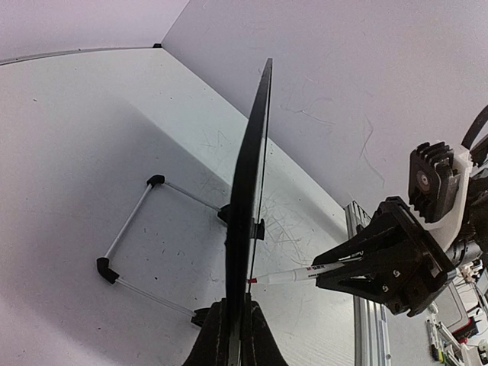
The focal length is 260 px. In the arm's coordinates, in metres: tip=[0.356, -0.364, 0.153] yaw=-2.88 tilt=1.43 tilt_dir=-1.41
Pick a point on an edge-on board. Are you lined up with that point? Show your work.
Edge-on board: at (248, 191)
Where the gripper would land if lowered straight down: (130, 362)
Error right in the image ≈ -0.031 m (as if seen from straight overhead; perspective puts the point's pixel right of the landing spot)
Error up in the image ≈ 0.005 m
Image right, in the arm's axes = (cos(yaw), sin(yaw)) = (cos(-2.88), sin(-2.88)) = (-0.966, -0.259)
Image up, in the arm's axes = (-sin(yaw), cos(yaw)) = (0.259, -0.966)
Move = error right · image right + error up · image up = -0.031 · (-0.966, -0.259) + 0.005 · (0.259, -0.966) = (0.031, 0.003) m
Target = tip + move = (0.356, -0.364) + (0.031, 0.003) = (0.387, -0.361) m
Distance to move = √(0.031² + 0.003²) = 0.031 m
Lined up (within 0.02 m)? 0.031 ≥ 0.02, so no
